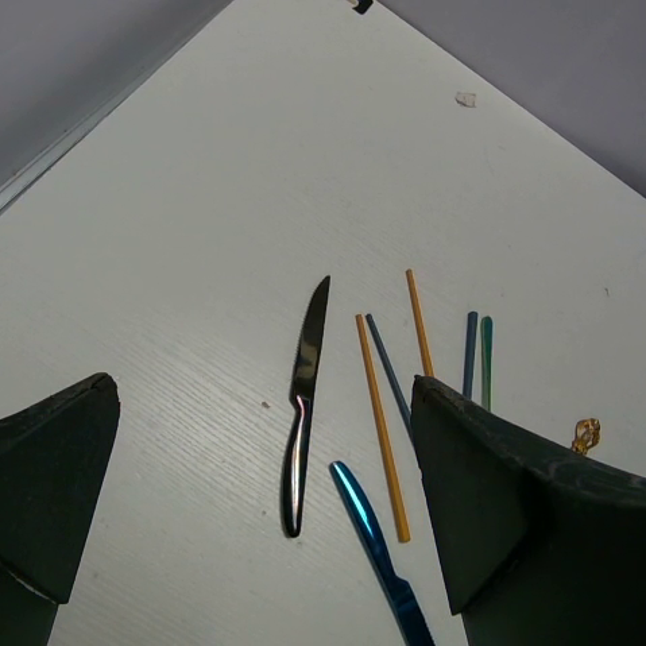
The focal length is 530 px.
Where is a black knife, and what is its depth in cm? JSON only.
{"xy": [305, 375], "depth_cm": 43.0}
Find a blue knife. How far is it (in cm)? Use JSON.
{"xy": [413, 625], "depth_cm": 38.9}
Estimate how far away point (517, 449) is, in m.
0.09
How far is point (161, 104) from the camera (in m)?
0.48
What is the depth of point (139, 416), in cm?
38.6
